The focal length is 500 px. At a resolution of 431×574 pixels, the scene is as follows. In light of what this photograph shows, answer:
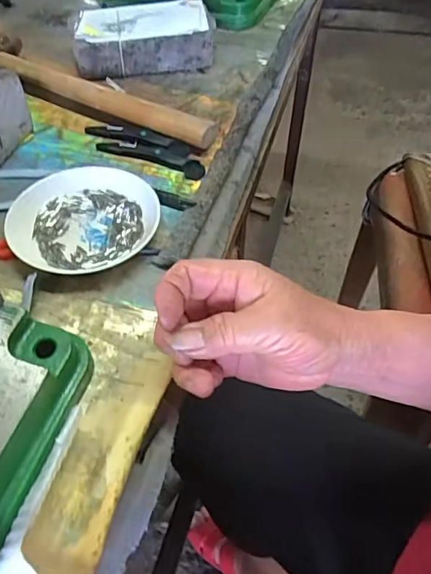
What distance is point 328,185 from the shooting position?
1.22 m

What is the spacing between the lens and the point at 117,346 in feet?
1.07

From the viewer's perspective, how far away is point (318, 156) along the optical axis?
127.0 cm

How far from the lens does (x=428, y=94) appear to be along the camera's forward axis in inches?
57.48

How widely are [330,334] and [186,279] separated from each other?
8.2cm

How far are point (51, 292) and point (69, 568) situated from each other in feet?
0.60

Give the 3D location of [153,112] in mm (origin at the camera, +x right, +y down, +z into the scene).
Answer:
(-60, -164, 466)

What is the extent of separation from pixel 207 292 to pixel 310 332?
0.06 meters

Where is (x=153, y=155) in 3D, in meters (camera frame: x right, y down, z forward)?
(-0.057, -0.119, 0.449)

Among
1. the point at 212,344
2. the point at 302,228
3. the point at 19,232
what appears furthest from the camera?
the point at 302,228

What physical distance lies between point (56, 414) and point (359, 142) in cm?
121.4

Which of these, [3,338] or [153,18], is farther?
[153,18]

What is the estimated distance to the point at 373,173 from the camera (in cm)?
126.2

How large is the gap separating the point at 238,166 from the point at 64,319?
0.21m

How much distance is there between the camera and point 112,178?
1.358ft

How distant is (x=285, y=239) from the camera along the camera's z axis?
3.792 feet

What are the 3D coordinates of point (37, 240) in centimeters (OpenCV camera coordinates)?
(-14.0, -3.7, 37.9)

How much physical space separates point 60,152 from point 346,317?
315 millimetres

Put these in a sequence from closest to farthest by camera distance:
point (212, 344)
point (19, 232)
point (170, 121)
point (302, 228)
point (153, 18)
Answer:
point (212, 344), point (19, 232), point (170, 121), point (153, 18), point (302, 228)

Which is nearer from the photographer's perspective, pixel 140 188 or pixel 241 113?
pixel 140 188

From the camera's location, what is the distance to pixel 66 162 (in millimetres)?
454

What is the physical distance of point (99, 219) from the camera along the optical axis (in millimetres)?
399
